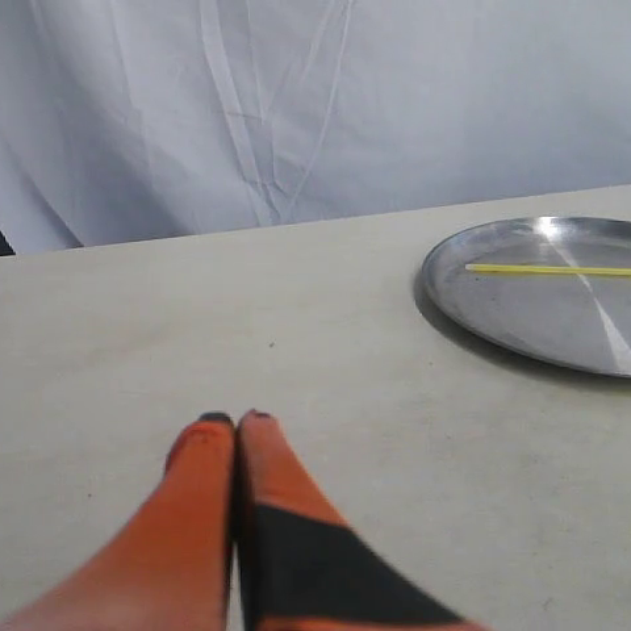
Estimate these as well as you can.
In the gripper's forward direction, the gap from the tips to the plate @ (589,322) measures 33.6 cm.
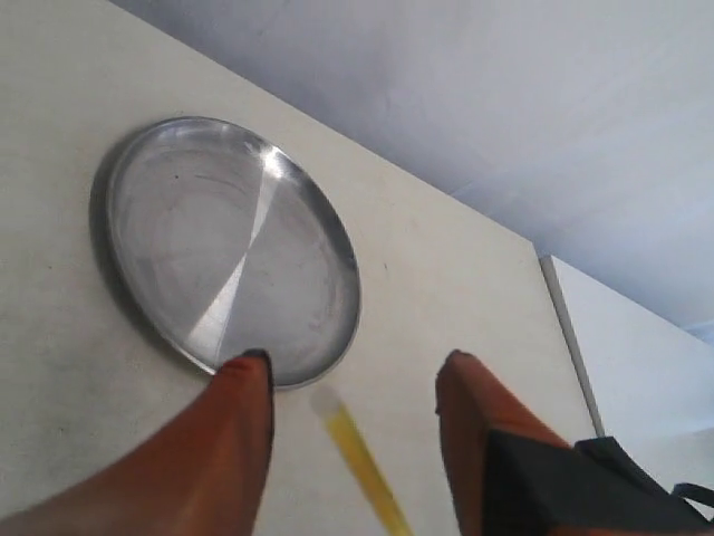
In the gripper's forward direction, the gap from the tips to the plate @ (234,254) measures 34.0 cm.
